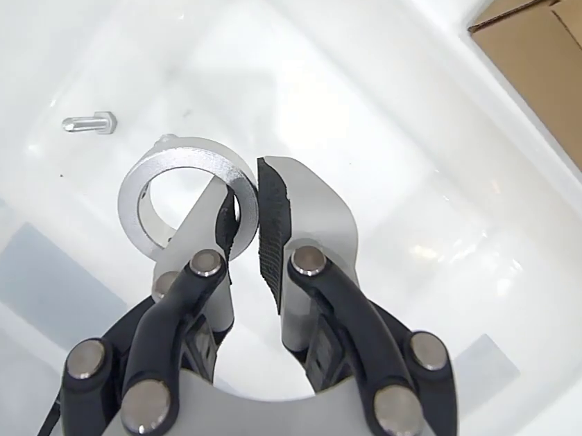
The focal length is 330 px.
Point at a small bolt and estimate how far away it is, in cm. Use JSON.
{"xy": [89, 125], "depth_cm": 18.5}
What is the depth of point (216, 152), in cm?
11.9
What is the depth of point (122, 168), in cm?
21.2
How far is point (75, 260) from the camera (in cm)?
22.6
